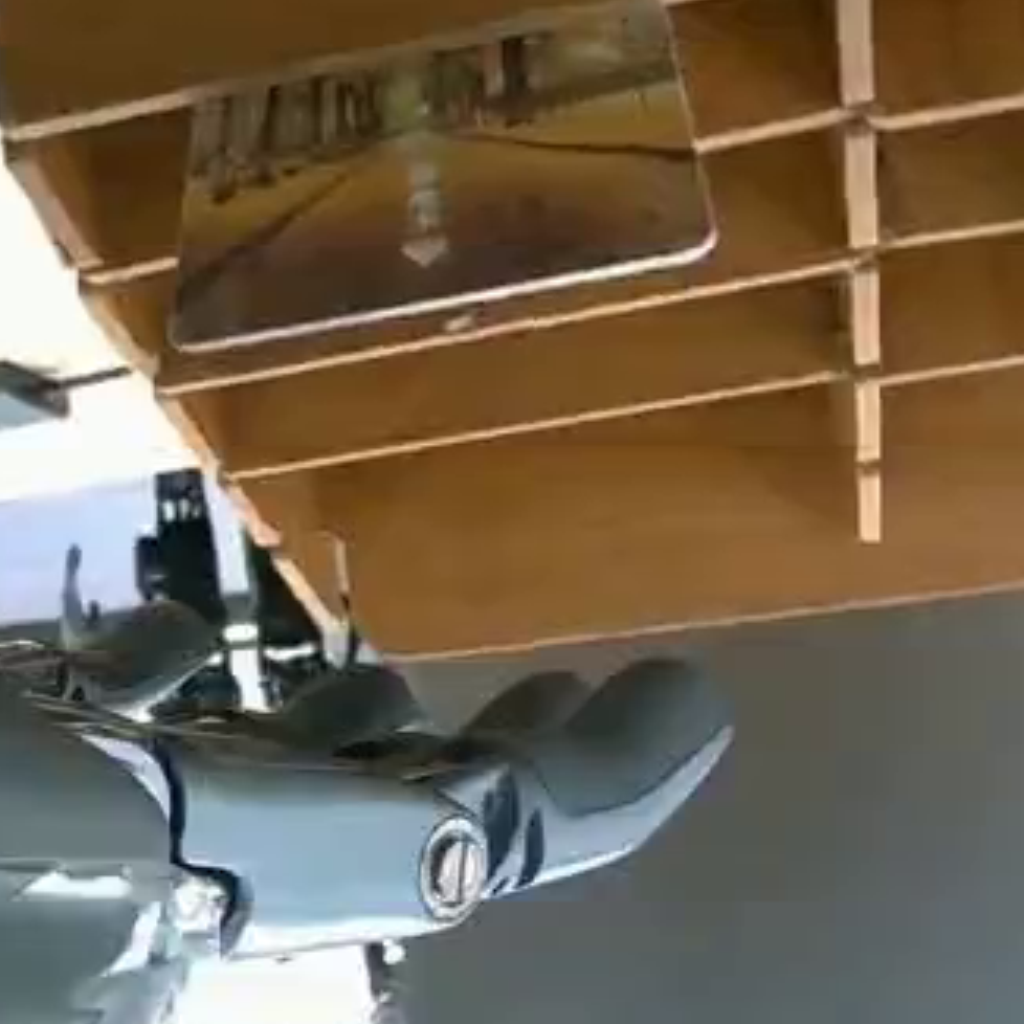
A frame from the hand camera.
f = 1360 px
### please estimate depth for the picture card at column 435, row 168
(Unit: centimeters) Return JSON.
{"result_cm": 14}

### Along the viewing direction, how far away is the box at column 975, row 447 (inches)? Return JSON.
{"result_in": 9}

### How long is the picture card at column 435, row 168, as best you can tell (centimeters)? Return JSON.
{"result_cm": 5}

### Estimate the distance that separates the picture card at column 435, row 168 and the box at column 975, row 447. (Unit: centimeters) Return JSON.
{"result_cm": 15}

